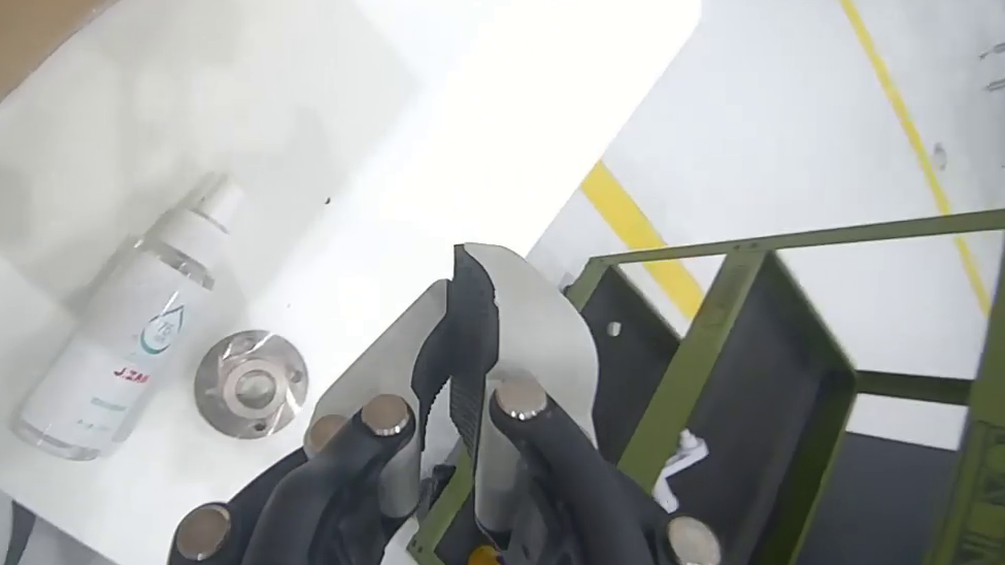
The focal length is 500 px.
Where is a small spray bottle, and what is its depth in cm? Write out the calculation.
Location: (126, 337)
Edge pixels: (52, 453), (232, 179)
Apparent span = sqrt((232 - 52)^2 + (453 - 179)^2) = 328 px
True span ≈ 14.1 cm
Depth = focal length * true span / apparent span = 500 * 14.1 / 328 = 21.5 cm
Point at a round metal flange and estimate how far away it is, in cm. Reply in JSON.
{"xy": [253, 385], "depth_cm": 25.3}
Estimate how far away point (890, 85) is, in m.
1.953
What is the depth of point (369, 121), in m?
0.299
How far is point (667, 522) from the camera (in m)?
0.073
